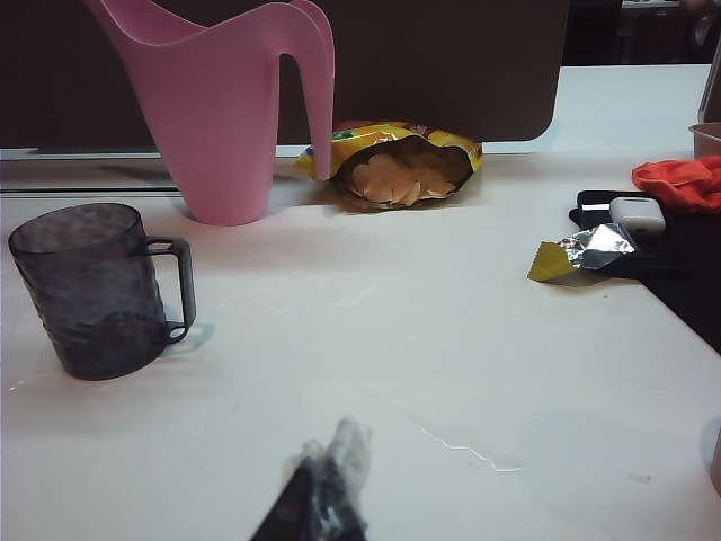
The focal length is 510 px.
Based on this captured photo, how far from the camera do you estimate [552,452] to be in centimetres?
27.9

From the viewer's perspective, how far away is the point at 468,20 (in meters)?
0.636

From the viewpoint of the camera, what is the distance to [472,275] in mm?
445

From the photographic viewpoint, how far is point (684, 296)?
40.2cm

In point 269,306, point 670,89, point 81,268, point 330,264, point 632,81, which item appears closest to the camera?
point 81,268

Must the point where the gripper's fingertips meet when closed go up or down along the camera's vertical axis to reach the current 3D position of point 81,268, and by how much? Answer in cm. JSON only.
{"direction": "up", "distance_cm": 3.7}

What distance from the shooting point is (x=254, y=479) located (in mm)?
272

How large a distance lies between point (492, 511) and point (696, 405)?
150 mm

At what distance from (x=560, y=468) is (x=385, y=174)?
39.5 cm

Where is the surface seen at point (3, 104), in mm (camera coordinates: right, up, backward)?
(-520, 236, -733)

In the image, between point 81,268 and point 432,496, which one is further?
point 81,268

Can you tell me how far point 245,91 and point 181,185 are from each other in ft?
0.423

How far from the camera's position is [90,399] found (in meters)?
0.328

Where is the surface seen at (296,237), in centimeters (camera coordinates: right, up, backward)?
(-7.2, 3.2, -52.5)

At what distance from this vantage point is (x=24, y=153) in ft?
2.645

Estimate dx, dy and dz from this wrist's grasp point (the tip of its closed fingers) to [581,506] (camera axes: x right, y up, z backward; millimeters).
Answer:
(114, -79, -155)

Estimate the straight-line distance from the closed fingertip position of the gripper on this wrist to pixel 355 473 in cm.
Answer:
19.0

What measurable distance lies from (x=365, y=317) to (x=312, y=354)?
57mm

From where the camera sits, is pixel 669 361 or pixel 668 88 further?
pixel 668 88

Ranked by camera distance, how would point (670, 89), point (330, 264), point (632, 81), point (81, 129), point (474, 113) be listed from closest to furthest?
point (330, 264) < point (474, 113) < point (81, 129) < point (670, 89) < point (632, 81)

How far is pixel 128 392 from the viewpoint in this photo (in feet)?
1.091

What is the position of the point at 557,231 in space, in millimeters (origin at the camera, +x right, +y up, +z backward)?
(191, 37, -515)

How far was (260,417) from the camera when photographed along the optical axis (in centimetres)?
31.0

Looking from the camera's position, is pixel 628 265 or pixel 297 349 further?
pixel 628 265

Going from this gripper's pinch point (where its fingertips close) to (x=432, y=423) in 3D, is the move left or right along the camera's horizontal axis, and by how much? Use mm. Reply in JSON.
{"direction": "right", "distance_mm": 47}

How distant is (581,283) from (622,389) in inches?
4.98

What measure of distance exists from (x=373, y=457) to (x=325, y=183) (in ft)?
1.433
